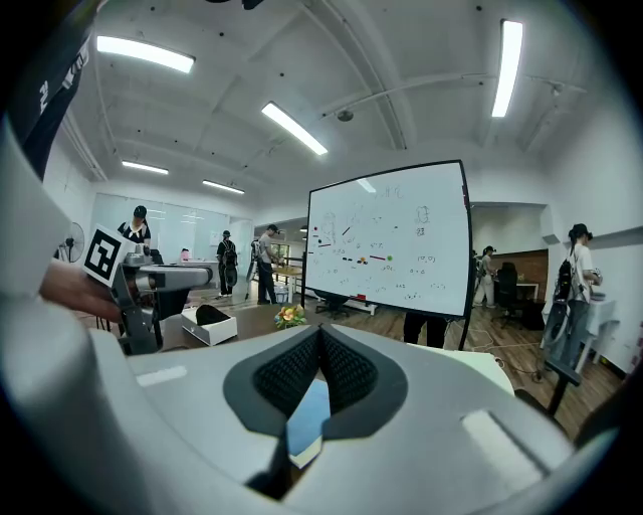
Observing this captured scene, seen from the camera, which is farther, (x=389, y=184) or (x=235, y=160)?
(x=235, y=160)

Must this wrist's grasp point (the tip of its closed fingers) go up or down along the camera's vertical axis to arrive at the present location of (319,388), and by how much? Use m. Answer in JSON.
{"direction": "down", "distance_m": 0.312}

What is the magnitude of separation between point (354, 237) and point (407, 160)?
8.674ft

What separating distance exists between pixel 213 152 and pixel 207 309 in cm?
463.1

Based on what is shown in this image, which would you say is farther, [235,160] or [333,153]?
[235,160]

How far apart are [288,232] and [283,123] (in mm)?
4048

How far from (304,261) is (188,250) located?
445.0 centimetres

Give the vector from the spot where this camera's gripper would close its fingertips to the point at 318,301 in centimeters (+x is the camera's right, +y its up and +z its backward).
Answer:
(-7.5, -109.4, -340.6)

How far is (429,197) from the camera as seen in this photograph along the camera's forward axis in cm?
75.5

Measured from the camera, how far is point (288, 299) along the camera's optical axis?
9.210 ft

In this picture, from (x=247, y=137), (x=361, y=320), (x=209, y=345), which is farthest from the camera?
(x=247, y=137)

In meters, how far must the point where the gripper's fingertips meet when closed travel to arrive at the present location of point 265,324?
0.756

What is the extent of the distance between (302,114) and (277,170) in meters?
2.278

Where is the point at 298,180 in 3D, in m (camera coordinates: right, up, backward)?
(-0.685, 2.105, -4.153)

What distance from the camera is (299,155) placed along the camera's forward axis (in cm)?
348.7

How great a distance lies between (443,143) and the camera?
6.711 feet

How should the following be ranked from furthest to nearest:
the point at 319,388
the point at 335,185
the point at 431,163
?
the point at 335,185, the point at 431,163, the point at 319,388

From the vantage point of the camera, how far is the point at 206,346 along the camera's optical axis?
1.440 ft

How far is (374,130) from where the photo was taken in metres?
2.397

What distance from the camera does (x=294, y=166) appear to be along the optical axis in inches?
157.35

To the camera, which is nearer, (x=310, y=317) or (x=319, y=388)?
(x=319, y=388)

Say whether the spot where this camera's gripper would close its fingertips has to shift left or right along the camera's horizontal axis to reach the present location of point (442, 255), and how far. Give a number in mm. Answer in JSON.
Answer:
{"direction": "right", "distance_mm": 663}

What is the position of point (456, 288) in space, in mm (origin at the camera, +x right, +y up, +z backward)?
(714, -188, -645)

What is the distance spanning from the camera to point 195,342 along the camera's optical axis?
1.446ft

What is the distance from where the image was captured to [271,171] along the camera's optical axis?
429.8 centimetres

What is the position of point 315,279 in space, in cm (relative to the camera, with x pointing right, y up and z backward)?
(-5.4, -22.0, -126.3)

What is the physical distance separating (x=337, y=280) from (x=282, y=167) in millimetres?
4216
